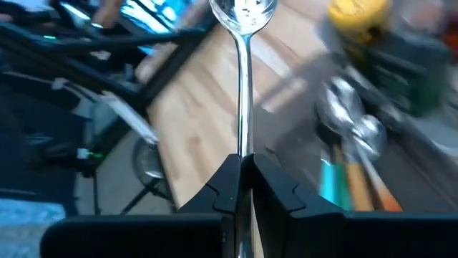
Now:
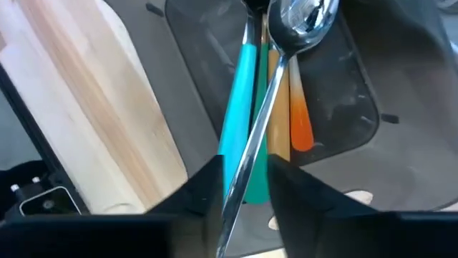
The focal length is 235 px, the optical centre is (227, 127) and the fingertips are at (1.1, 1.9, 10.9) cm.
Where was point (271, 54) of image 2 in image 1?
[351, 167]
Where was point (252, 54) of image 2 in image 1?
[331, 170]
